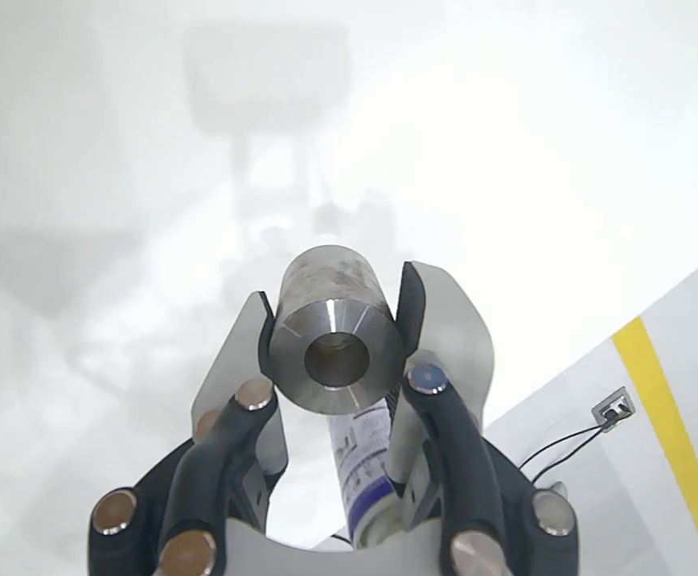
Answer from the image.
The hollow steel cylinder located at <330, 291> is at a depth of 10.2 cm.
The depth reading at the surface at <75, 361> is 19.0 cm.
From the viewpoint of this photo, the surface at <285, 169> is 17.8 cm away.
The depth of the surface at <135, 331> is 19.0 cm.
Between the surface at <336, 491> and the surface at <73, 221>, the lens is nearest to the surface at <73, 221>.
